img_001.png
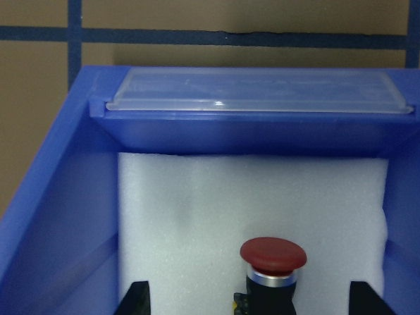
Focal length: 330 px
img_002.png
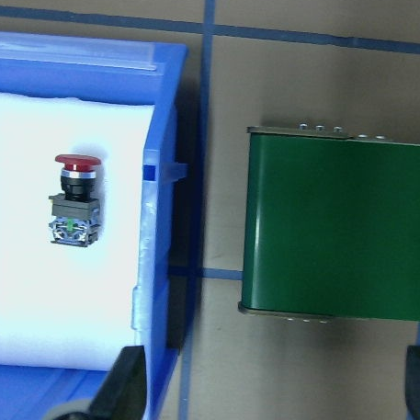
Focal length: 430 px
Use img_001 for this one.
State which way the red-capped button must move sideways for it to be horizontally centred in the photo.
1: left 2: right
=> 1
